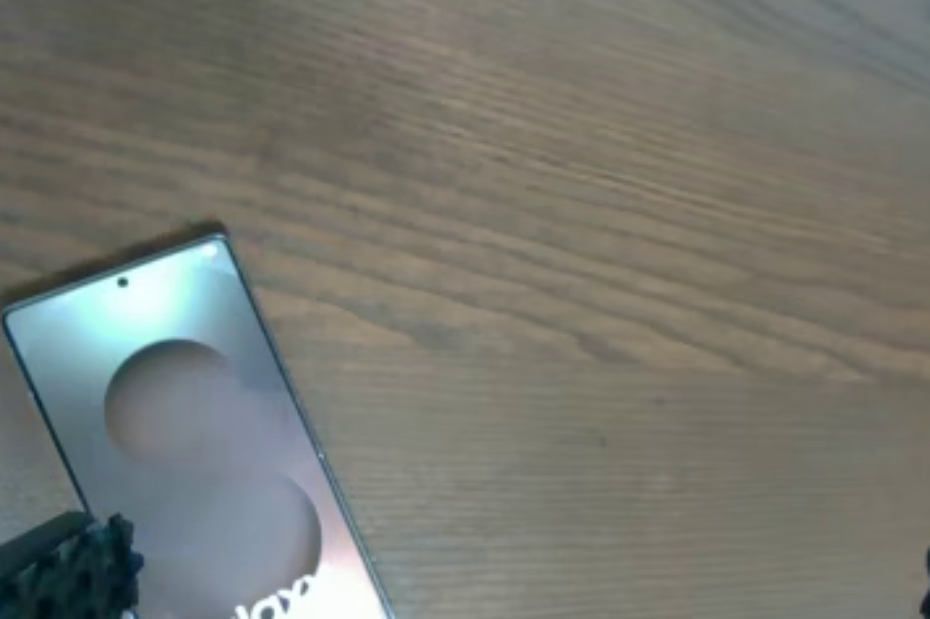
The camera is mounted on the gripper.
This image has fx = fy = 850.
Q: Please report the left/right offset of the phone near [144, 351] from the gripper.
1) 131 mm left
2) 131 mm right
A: 1) 131 mm left
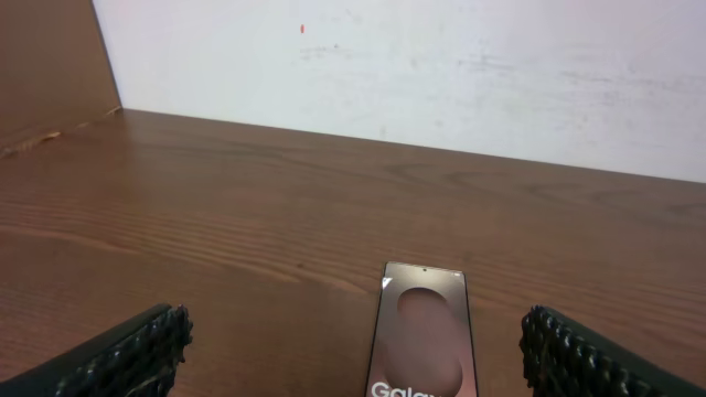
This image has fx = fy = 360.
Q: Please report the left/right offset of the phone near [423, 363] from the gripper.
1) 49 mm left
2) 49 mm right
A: 2) 49 mm right
